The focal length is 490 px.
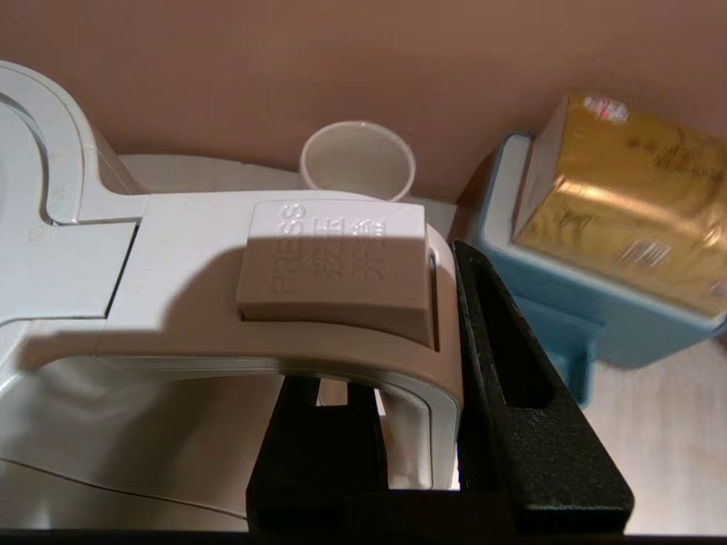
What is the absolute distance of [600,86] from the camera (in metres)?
0.331

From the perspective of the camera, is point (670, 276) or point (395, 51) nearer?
point (670, 276)

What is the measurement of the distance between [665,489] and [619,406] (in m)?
0.061

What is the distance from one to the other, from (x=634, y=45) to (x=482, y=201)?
13.5 centimetres

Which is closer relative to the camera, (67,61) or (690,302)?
(690,302)

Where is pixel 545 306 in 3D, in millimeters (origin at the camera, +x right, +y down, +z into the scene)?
(124, 23, 328)

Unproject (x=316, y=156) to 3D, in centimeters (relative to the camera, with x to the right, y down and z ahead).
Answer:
(-3.1, -7.7, 32.4)

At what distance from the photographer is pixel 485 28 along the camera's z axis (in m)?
0.305

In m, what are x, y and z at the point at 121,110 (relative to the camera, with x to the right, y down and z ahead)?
(-0.196, -0.131, 0.395)

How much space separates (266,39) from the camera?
0.328 m

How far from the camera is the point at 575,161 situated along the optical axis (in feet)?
0.880

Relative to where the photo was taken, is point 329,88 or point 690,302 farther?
point 329,88

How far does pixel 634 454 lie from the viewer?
0.343 meters

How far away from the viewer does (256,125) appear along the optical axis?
1.298ft

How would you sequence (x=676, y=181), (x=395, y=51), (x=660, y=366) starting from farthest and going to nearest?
(x=660, y=366) → (x=395, y=51) → (x=676, y=181)

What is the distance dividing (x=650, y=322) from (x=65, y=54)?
445 mm

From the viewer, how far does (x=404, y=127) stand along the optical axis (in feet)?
1.251

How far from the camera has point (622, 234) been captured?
26.9cm

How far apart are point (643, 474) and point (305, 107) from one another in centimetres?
36.3

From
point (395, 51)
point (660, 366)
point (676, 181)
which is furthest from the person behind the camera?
point (660, 366)

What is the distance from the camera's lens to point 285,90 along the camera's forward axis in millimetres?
363

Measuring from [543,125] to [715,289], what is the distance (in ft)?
0.539

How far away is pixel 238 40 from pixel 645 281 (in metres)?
0.305
